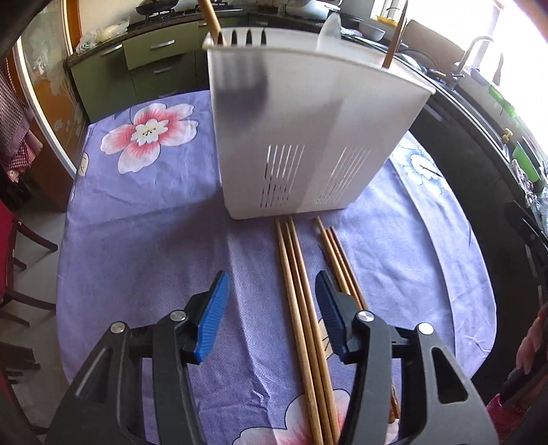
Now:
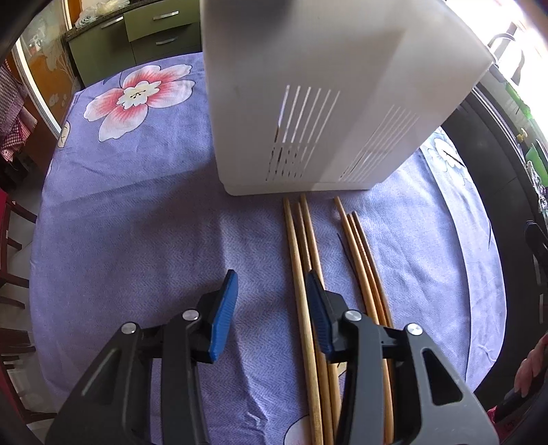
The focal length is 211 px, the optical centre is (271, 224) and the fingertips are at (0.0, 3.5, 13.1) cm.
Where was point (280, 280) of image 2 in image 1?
[275, 281]
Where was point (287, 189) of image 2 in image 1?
[278, 213]
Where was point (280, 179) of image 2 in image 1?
[271, 206]
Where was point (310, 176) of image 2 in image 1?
[293, 203]
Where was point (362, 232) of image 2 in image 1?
[339, 242]
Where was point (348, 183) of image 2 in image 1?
[325, 205]
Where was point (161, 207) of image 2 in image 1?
[181, 228]
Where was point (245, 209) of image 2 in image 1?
[246, 229]
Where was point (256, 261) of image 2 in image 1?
[256, 268]
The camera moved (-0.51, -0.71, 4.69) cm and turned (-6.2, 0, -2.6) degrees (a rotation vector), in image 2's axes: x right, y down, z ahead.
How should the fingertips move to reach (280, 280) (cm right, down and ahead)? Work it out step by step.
In image 1: (275, 281)
Lens distortion: small
Corrected for the turn = (275, 281) rotated by (6.2, 0, 2.6) degrees = (273, 257)
Shift in y = 257 - 280 = -23 px
Pixels from centre = 257 - 224 = 33 px
Depth = (focal length · move down - pixels from centre · move ahead) / shift = (211 · (-0.71) - 33 · 4.69) / (-23) = (-149.81 - 154.77) / (-23) = -304.58 / (-23) = 13.2 cm
Right of the camera = (x - centre x) · depth / focal length = (280 - 271) · 13.2 / 211 = 0.6 cm
Down from the camera = (y - centre y) · depth / focal length = (280 - 224) · 13.2 / 211 = 3.5 cm
Offset = (right, down, depth) - fingertips = (0.6, 3.5, 13.2) - (0.0, 3.5, 13.1) = (0.6, 0.0, 0.1) cm
Between the fingers? yes
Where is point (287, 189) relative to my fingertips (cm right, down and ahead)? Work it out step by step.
In image 1: (278, 213)
Lens distortion: small
Corrected for the turn = (278, 213) rotated by (6.2, 0, 2.6) degrees = (279, 190)
Shift in x = 279 - 287 = -8 px, too small to triangulate
Depth by eye ≈ 15.2 cm
Right of the camera = (x - centre x) · depth / focal length = (287 - 271) · 15.2 / 211 = 1.2 cm
Down from the camera = (y - centre y) · depth / focal length = (189 - 224) · 15.2 / 211 = -2.5 cm
Offset = (right, down, depth) - fingertips = (1.2, -2.5, 15.2) - (0.0, 3.5, 13.1) = (1.2, -6.0, 2.1) cm
Between the fingers? no
